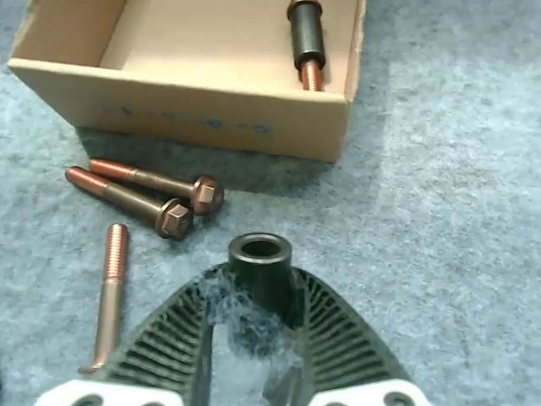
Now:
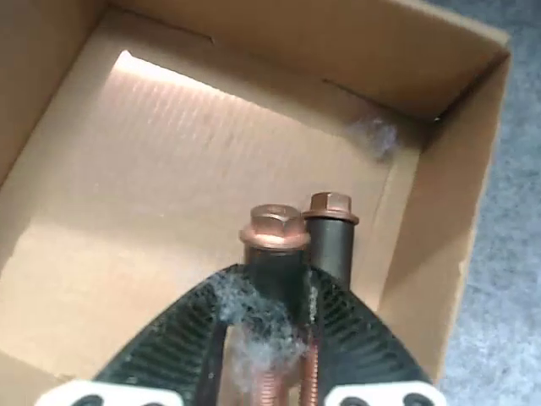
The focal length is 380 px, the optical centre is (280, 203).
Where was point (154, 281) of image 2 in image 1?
[208, 74]
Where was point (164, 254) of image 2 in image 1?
[211, 60]
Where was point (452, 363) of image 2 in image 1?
[407, 84]
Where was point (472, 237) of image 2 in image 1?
out of view
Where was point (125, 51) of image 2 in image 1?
out of view
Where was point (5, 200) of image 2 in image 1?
[112, 52]
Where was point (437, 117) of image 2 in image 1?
out of view
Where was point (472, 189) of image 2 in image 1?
out of view
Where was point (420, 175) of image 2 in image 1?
out of view
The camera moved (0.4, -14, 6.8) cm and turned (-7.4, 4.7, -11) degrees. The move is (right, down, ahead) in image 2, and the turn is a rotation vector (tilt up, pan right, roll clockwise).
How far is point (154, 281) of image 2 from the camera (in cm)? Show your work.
In image 1: (208, 74)
Lens distortion: small
Without the rotation = (208, 74) rotated by (7.4, -4.7, 11) degrees = (203, -2)
Shift in y = -2 − 281 = -283 px
Pixels from centre = -2 − 203 = -205 px
Depth = (focal length × move down − pixels from centre × move ahead) ÷ shift = (380 × (-14) − (-205) × 6.8) ÷ (-283) = (-5320 − (-1394)) ÷ (-283) = -3926 ÷ (-283) = 13.9 cm
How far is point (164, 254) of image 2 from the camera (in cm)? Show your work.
In image 1: (211, 60)
Lens distortion: small
Without the rotation = (211, 60) rotated by (7.4, -4.7, 11) degrees = (209, -17)
Shift in y = -17 − 254 = -271 px
Pixels from centre = -17 − 203 = -220 px
Depth = (focal length × move down − pixels from centre × move ahead) ÷ shift = (380 × (-14) − (-220) × 6.8) ÷ (-271) = (-5320 − (-1496)) ÷ (-271) = -3824 ÷ (-271) = 14.1 cm
